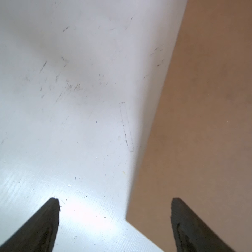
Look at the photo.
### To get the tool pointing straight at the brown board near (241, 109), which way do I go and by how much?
Right: 6.0 inches, up: 1.1 inches.

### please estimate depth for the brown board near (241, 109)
6.6 inches.

